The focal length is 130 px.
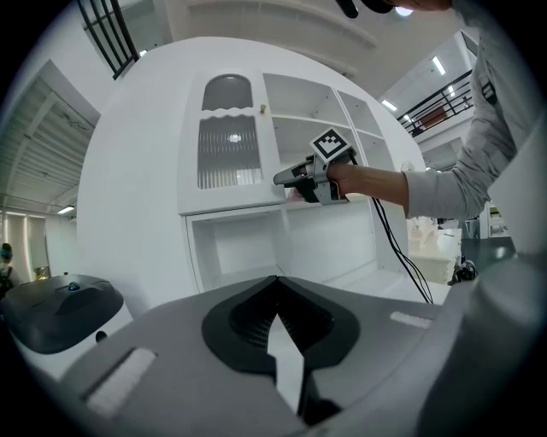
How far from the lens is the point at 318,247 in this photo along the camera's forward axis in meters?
0.641

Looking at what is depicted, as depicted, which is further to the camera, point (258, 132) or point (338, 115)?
point (338, 115)

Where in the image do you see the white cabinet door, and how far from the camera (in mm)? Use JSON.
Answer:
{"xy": [228, 154], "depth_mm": 339}

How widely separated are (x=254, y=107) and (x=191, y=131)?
22.5 centimetres

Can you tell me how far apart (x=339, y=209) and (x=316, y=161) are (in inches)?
20.96

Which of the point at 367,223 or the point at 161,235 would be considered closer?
the point at 161,235

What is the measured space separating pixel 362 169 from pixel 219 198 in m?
0.343

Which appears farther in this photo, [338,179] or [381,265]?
[381,265]

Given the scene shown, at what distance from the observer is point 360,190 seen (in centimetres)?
24.1

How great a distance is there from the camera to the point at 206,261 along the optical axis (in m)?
0.376

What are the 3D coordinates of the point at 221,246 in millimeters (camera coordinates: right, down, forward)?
(-239, 134, 547)

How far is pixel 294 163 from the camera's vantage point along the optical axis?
25.29 inches

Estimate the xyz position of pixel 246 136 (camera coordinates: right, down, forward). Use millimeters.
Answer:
(-87, -247, 352)

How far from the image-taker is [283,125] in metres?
0.436

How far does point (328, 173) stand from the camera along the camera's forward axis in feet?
0.818

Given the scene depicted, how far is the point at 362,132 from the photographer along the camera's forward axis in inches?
19.45

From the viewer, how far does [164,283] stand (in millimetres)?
454

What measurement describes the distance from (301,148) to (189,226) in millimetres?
619
